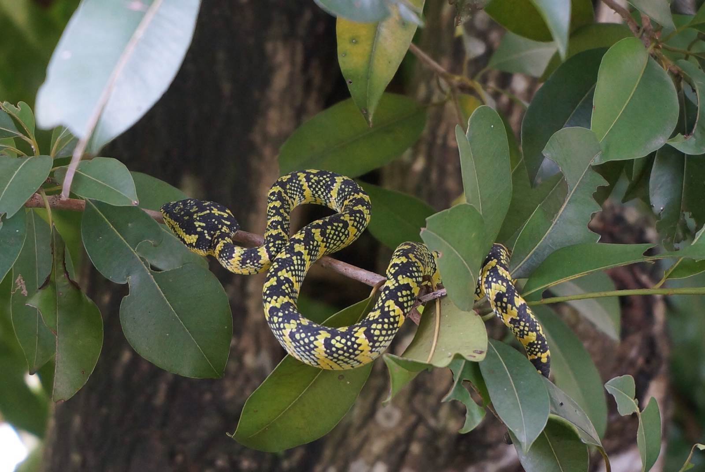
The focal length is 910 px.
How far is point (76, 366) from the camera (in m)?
0.456
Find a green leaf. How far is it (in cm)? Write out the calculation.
Pixel: (160, 294)
Edge pixels: (88, 200), (220, 375)
Span in pixels = sqrt((220 - 88)^2 + (375 - 200)^2) = 219 px
Actual span: about 11.0 cm
Depth = focal length * actual span / span in pixels = 910 * 11.0 / 219 = 45.7 cm
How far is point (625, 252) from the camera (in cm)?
39.4
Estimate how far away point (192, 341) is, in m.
0.449
